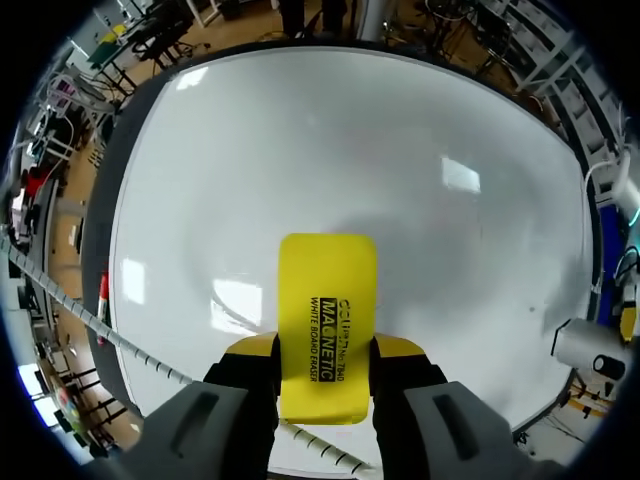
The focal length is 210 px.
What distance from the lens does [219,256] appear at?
0.173 metres

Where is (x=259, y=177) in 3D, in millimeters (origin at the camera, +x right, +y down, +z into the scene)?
(-60, -61, 178)

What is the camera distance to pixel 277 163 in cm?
17.9

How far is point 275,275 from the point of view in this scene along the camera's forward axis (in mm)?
170

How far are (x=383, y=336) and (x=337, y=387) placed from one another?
34mm

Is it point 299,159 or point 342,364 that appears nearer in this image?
point 342,364

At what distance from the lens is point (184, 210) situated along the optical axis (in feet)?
0.583

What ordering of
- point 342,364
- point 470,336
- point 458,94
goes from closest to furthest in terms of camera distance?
point 342,364
point 470,336
point 458,94

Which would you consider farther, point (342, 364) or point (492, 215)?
point (492, 215)

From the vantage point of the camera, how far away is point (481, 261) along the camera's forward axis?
166 mm

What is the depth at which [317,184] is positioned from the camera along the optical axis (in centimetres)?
17.6

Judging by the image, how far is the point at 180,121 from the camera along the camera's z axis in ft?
0.622

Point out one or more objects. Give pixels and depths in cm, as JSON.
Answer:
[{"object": "whiteboard", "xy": [400, 161], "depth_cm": 17.6}]

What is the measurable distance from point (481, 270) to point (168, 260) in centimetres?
31.6

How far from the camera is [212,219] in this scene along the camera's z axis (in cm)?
17.6

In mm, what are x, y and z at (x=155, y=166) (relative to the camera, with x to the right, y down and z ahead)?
(-211, -97, 185)

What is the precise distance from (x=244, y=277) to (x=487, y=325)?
246 mm

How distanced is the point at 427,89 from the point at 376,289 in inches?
9.89
